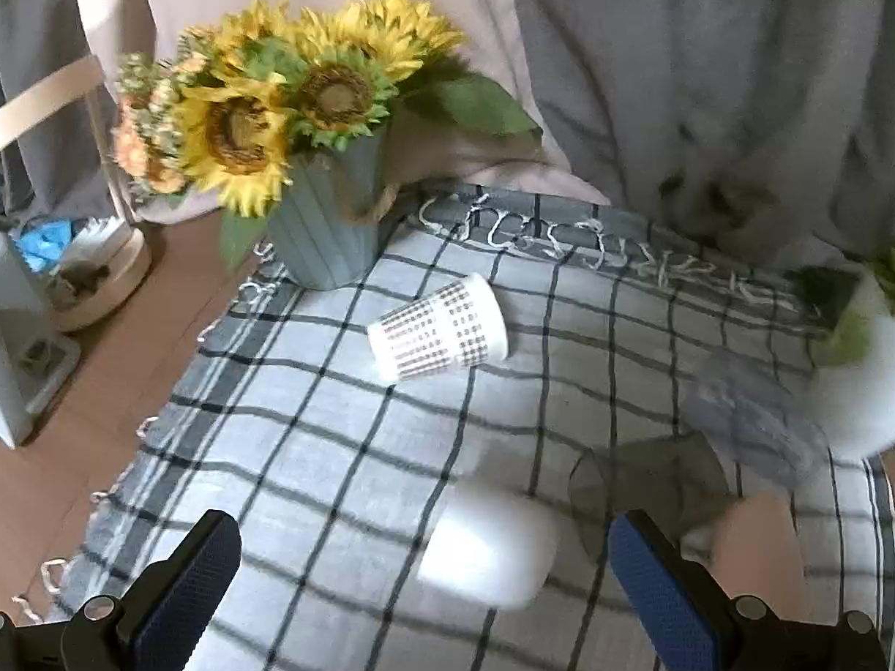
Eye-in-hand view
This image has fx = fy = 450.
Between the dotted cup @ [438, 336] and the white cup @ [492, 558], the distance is 6 in.
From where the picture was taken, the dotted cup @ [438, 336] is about 13 in away.
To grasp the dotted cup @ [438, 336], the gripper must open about 2 in.
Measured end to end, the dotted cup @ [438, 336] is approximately 4 in.
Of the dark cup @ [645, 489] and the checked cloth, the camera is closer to the checked cloth.
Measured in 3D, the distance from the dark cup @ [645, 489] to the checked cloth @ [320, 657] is 9 in.
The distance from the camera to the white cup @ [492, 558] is 9 in.
